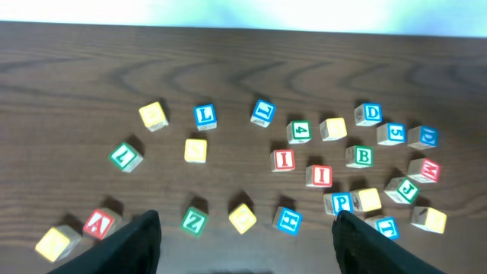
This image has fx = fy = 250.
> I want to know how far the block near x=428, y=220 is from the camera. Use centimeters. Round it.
38
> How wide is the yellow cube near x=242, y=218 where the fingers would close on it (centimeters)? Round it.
3
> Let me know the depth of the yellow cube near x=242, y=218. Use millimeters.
346
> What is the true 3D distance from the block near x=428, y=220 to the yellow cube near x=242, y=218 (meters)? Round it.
0.29
